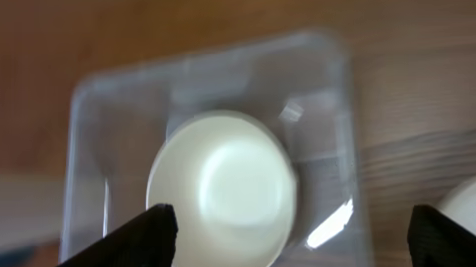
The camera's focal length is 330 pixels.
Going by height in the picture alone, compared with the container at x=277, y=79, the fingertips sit lower.
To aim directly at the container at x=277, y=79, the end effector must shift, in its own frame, down.
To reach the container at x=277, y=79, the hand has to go left.
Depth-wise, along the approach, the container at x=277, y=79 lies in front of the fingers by 25 cm.
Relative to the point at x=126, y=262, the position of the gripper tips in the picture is higher.
